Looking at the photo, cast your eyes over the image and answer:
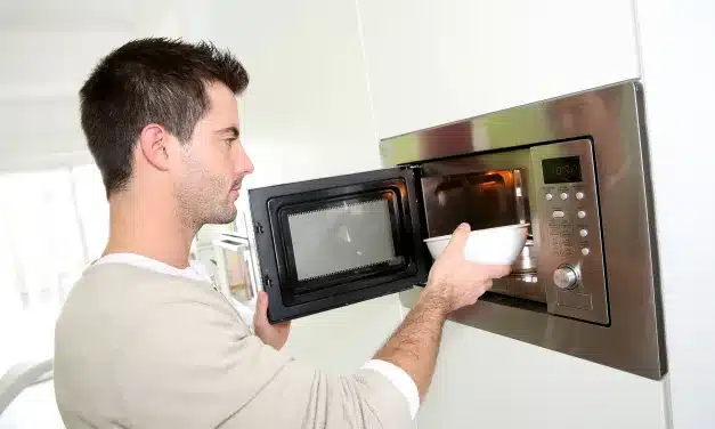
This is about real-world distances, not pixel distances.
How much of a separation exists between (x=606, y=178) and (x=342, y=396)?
0.45 metres

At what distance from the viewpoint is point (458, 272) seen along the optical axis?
0.79m

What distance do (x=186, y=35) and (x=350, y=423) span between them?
6.42ft

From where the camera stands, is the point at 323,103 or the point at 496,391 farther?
the point at 323,103

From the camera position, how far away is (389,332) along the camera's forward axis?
1.12m

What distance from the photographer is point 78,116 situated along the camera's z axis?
240 cm

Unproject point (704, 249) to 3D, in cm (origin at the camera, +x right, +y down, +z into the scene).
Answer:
(41, 4, 57)

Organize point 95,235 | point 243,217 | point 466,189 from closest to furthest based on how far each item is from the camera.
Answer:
point 466,189, point 243,217, point 95,235

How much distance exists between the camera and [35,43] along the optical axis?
6.98 feet

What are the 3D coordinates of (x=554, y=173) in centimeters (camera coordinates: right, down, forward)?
(28, -6, 69)

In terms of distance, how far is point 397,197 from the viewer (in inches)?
36.7

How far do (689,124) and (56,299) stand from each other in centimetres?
261

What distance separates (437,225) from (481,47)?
1.17ft

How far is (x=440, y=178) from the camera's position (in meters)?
0.96

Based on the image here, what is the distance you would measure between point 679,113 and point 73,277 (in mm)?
2627

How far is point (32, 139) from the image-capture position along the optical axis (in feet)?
7.48

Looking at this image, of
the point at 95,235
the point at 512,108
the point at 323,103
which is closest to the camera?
the point at 512,108

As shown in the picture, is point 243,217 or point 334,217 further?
point 243,217

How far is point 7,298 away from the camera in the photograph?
86.9 inches

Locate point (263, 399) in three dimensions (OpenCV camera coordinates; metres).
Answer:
(-0.12, 0.24, 0.62)

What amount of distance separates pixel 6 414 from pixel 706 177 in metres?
2.59

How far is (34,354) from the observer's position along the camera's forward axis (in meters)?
2.15

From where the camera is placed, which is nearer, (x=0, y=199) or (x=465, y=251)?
(x=465, y=251)
